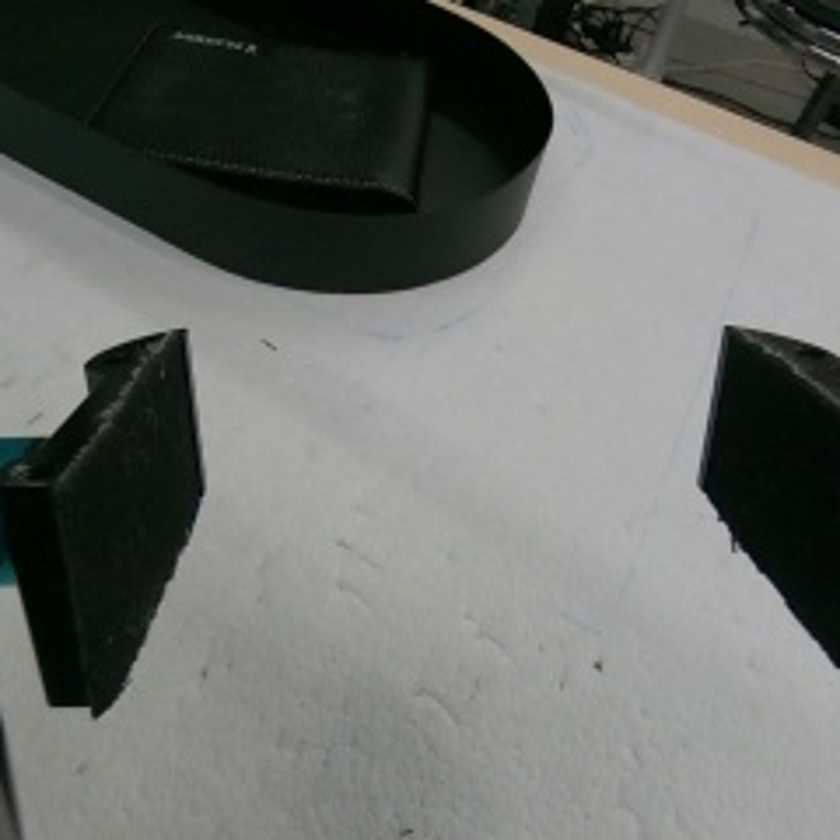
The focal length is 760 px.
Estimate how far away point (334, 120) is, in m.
0.264
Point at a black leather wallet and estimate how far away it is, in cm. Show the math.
Position in the image: (292, 117)
Edges: (111, 92), (422, 140)
Apparent size = sqrt((422 - 111)**2 + (140 - 92)**2) = 315 px
Physical size ~ 11.0 cm
Depth = focal length * physical size / apparent size = 760 * 11.0 / 315 = 26.5 cm
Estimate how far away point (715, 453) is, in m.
0.112
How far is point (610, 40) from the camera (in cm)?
177.7
